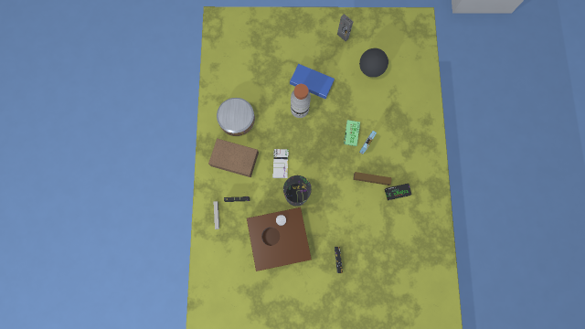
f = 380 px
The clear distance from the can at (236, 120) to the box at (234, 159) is 2.1 centimetres.
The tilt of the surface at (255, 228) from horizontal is 0°.
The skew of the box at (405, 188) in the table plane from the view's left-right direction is 12°.
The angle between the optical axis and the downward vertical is 12°.
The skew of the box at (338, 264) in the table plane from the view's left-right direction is 85°.
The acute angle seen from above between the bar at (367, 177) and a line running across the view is 9°.
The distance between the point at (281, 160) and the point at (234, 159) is 10.6 centimetres.
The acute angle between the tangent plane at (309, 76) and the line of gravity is 90°.
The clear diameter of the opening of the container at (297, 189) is 5.5 centimetres.
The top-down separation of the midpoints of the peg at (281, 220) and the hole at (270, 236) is 4.0 centimetres.
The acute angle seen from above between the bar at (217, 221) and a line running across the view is 85°.
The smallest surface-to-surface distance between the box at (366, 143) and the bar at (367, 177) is 4.7 centimetres.
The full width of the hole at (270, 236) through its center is 3.8 centimetres.
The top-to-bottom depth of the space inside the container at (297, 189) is 8.5 centimetres.
